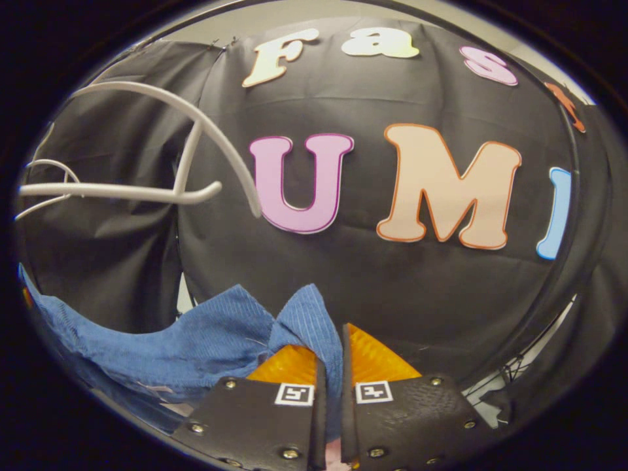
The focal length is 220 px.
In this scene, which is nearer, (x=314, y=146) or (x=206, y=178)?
(x=314, y=146)

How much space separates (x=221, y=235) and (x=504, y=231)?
0.796 meters

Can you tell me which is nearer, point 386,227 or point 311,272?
point 386,227

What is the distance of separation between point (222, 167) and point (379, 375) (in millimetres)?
668

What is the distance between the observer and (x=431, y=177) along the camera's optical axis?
1.209ft

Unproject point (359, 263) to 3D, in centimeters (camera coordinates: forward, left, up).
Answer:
(49.4, -11.1, -7.9)

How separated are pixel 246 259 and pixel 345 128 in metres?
0.487

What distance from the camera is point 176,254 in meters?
0.668

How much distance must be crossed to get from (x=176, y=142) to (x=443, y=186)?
0.828 m

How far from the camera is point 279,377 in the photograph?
0.072 m

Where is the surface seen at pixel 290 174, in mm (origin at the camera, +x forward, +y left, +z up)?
(497, 61, 173)

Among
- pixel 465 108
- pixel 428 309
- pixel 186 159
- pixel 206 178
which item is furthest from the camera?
pixel 206 178

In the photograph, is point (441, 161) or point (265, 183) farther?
point (265, 183)

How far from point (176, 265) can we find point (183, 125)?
0.592m

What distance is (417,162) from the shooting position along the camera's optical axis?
367 millimetres

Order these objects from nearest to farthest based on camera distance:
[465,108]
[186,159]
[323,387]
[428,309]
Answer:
[323,387], [186,159], [465,108], [428,309]

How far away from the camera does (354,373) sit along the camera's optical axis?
2.86 inches

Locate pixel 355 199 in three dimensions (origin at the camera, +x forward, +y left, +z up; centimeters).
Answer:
(45.5, -9.3, 9.2)

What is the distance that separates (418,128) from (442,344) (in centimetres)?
68.5

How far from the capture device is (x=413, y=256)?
44.6 centimetres

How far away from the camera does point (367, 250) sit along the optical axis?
47.9 cm

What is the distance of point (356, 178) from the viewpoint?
1.442 feet

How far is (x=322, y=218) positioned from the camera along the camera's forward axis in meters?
0.495
